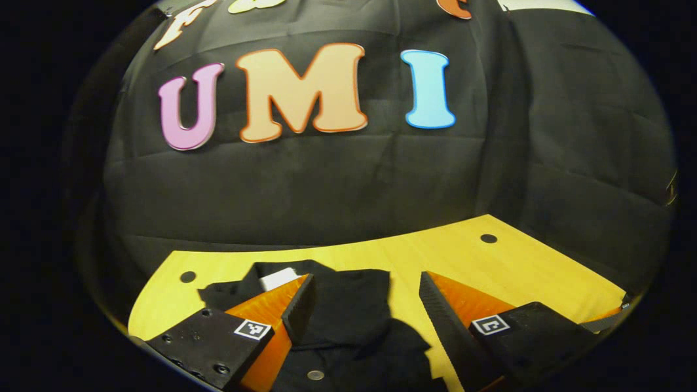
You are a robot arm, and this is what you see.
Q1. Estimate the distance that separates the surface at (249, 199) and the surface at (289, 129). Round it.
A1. about 24 centimetres

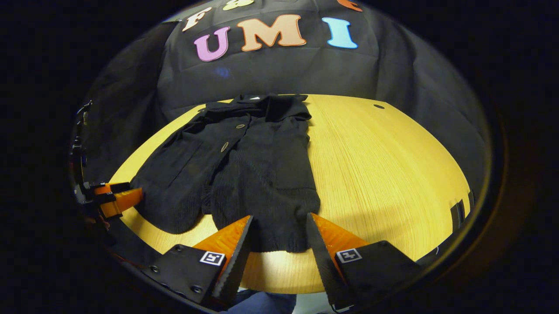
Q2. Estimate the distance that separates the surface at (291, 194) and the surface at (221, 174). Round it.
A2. about 10 centimetres

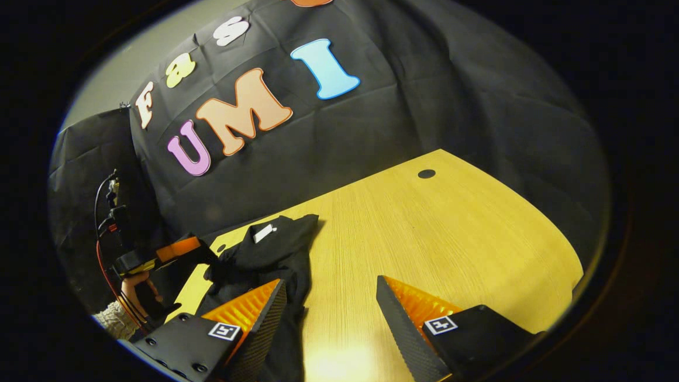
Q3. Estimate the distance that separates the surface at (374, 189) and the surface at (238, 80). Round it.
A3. about 68 centimetres

